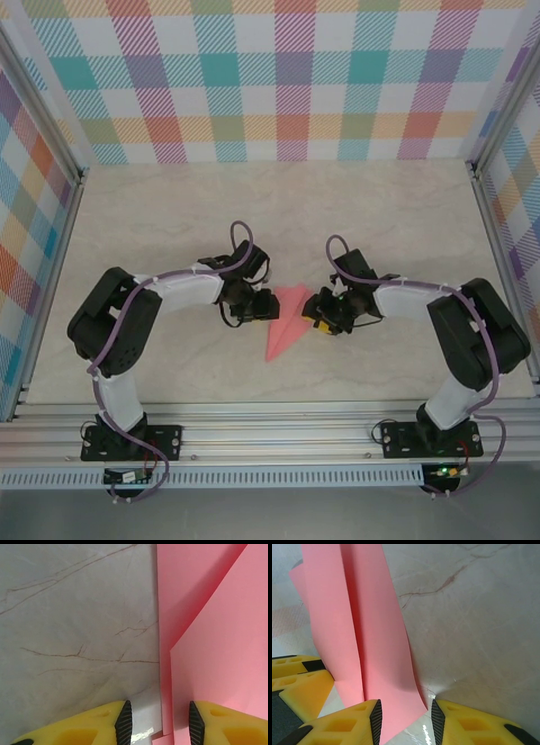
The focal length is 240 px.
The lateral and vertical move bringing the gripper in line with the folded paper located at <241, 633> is 4 centimeters to the right and 2 centimeters up.
